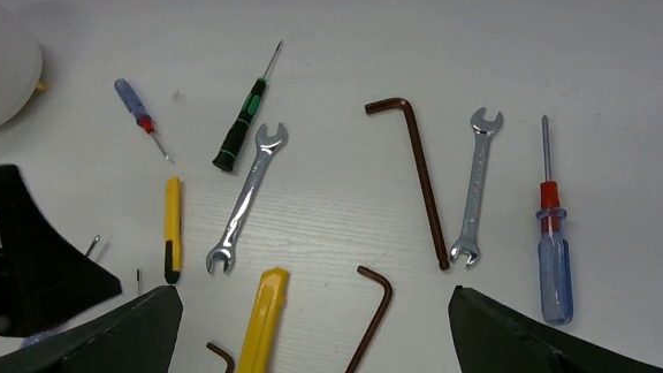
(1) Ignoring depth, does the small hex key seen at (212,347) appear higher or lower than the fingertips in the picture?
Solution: Lower.
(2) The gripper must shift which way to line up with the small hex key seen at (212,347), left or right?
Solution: Left.
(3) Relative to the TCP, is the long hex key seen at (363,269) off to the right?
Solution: Yes.
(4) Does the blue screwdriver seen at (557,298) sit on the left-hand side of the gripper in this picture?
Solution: No.
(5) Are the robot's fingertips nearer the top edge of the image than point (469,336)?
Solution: Yes.
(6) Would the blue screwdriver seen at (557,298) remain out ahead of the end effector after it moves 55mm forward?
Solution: Yes.
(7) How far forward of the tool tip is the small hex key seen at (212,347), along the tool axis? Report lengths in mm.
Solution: About 90mm.
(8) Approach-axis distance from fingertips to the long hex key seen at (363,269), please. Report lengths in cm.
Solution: About 13.0cm.
